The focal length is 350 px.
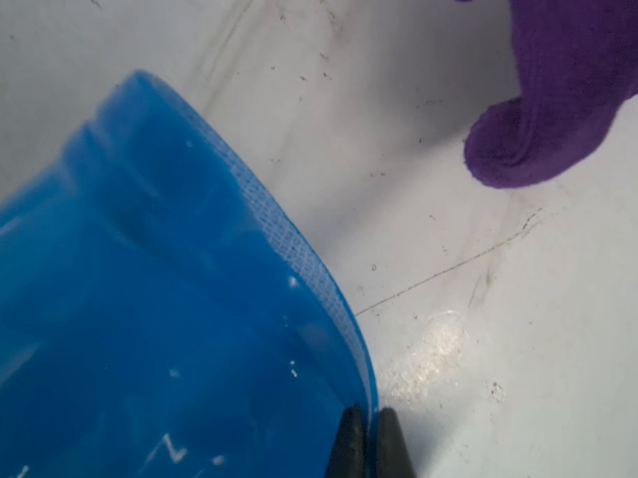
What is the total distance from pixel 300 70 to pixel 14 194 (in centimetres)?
10.4

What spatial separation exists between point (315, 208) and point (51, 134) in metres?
0.091

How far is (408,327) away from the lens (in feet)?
0.446

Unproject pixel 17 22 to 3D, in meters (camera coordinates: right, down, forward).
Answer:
(-0.100, -0.068, 0.125)

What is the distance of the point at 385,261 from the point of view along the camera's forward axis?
0.135 m

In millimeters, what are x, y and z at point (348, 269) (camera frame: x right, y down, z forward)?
(12, 11, 134)

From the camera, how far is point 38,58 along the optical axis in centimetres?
12.6

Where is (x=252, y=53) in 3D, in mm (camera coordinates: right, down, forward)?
(-24, -65, 131)

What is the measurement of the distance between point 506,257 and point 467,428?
0.224ft

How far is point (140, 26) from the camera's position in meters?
0.128

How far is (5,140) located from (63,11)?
0.148 feet

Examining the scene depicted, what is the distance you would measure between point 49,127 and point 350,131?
10.3 cm

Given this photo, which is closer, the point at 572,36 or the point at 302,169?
the point at 572,36

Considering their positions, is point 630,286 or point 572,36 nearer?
point 572,36

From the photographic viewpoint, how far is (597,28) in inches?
2.25

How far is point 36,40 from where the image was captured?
0.412 ft

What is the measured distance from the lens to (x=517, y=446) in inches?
5.51

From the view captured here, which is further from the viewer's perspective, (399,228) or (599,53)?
(399,228)

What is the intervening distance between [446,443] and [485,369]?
0.032m

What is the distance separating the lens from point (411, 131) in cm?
13.6

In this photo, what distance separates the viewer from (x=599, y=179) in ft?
0.467
